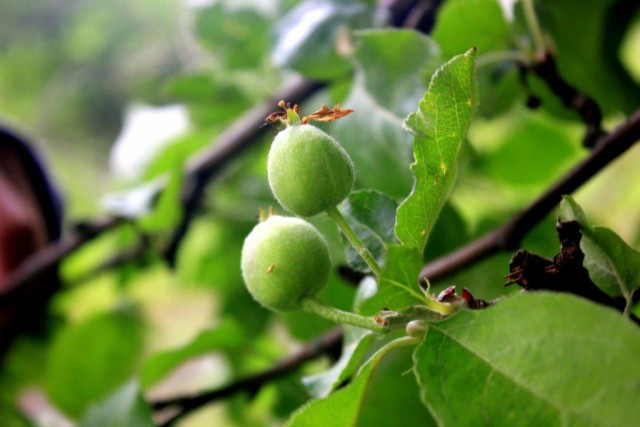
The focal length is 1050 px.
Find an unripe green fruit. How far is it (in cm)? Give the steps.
Location: (308, 170)
Endpoints: (284, 129), (330, 207)
Size in pixels = sqrt((330 - 284)**2 + (207 - 129)**2) = 91 px
Physical size ~ 2.2 cm
Depth = focal length * physical size / size in pixels = 1050 * 2.2 / 91 = 25.4 cm
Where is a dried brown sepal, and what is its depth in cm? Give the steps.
Location: (313, 116)
Endpoints: (266, 117), (352, 112)
Size in pixels = sqrt((352 - 266)**2 + (117 - 112)**2) = 86 px
Physical size ~ 2.2 cm
Depth = focal length * physical size / size in pixels = 1050 * 2.2 / 86 = 26.9 cm
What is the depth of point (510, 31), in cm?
37.3
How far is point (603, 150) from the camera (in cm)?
31.0
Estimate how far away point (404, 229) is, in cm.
25.8
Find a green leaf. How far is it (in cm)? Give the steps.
Location: (437, 147)
Endpoints: (411, 247), (461, 55)
Size in pixels = sqrt((461 - 411)**2 + (247 - 55)**2) = 198 px
Physical size ~ 4.8 cm
Depth = focal length * physical size / size in pixels = 1050 * 4.8 / 198 = 25.5 cm
